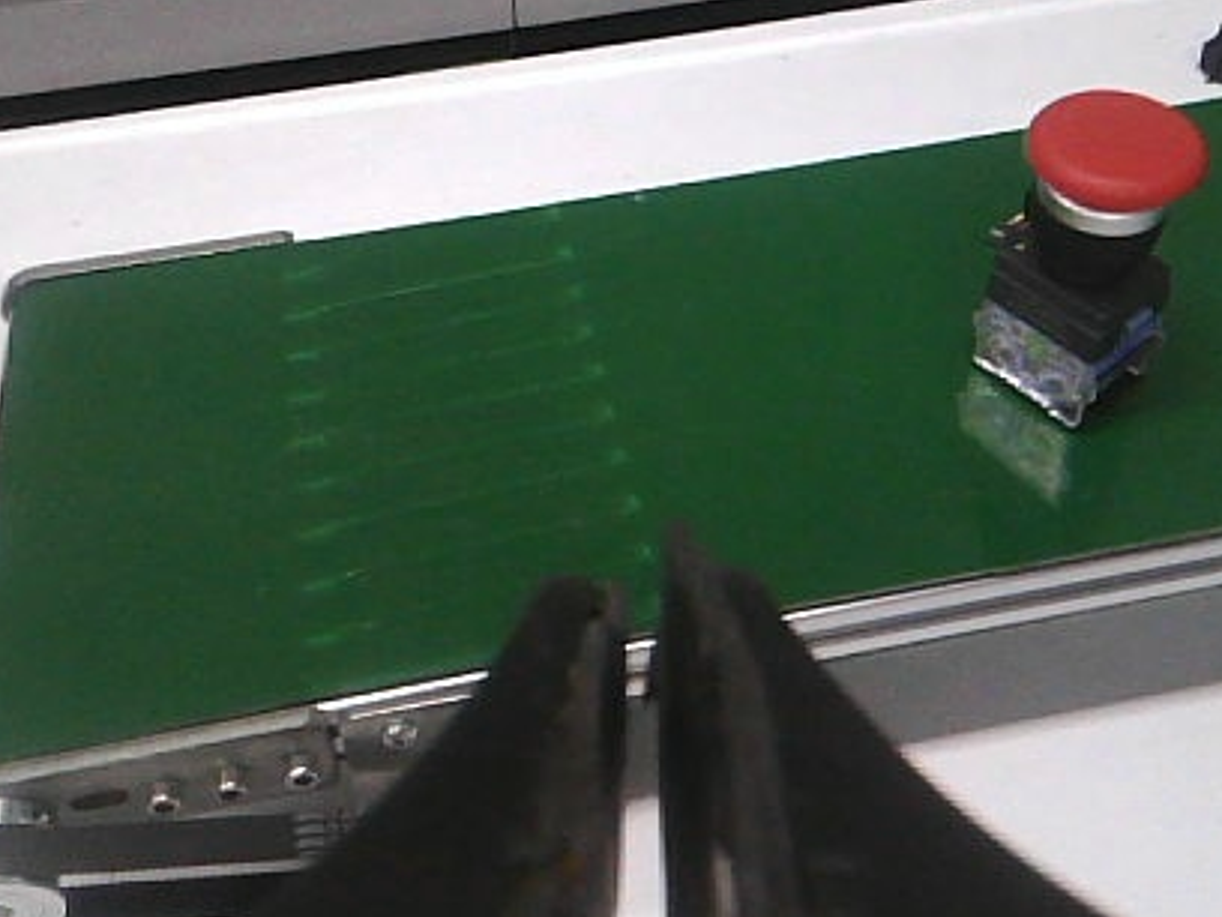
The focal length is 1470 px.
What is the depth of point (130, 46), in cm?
56.0
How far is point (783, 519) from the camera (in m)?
0.346
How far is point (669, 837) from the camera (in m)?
0.129
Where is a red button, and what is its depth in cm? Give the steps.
Pixel: (1109, 151)
Edges: (1028, 151), (1205, 151)
Size in pixels = 1205 - 1028 = 177 px
True size ≈ 3.6 cm
Distance = focal length × true size / size in pixels = 1470 × 3.6 / 177 = 29.9 cm
